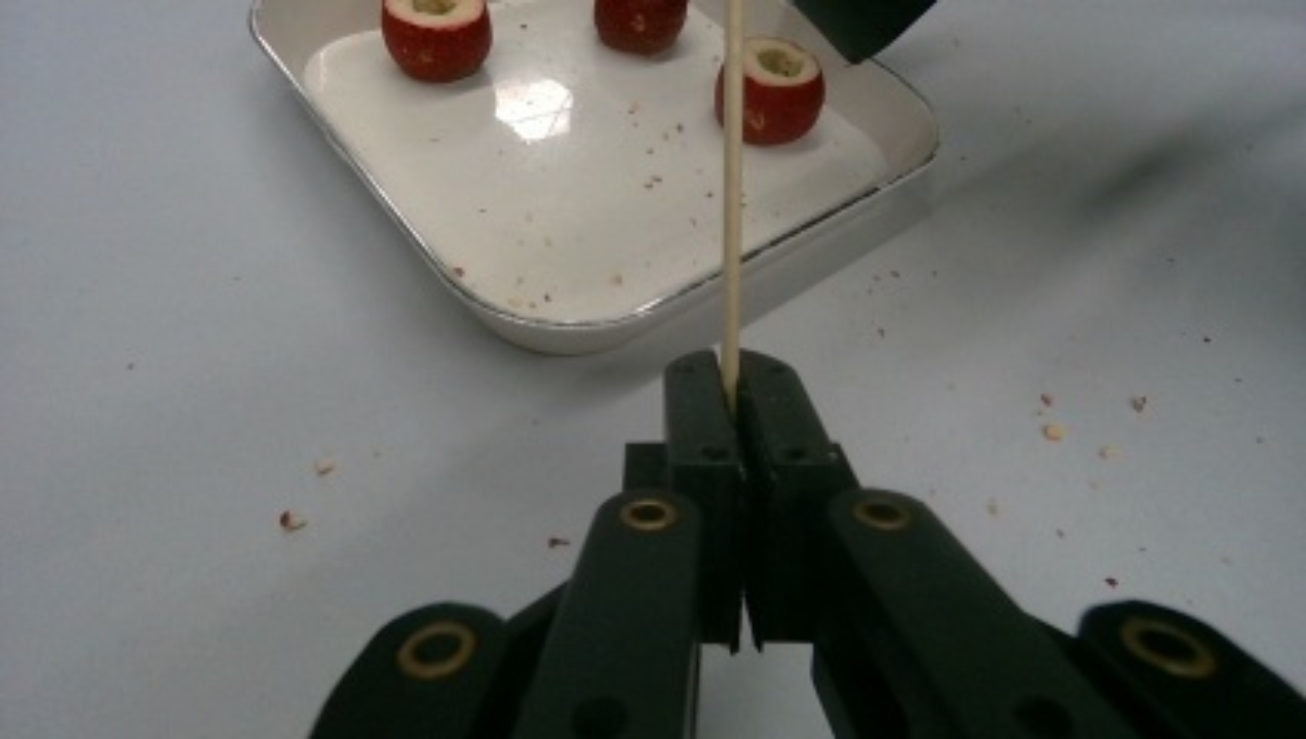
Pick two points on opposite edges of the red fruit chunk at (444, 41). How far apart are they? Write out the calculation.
Actual span ≈ 2.8 cm
Edge pixels: (386, 41), (491, 41)
Span in pixels = 491 − 386 = 105 px
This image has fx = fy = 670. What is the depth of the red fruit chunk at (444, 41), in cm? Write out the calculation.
Depth = focal length × actual span / span in pixels = 670 × 2.8 / 105 = 17.9 cm
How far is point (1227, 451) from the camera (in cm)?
15.8
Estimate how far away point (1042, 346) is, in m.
0.170
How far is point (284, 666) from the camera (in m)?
0.104
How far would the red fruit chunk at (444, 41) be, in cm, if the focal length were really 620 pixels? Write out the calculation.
Depth = focal length × actual span / span in pixels = 620 × 2.8 / 105 = 16.5 cm
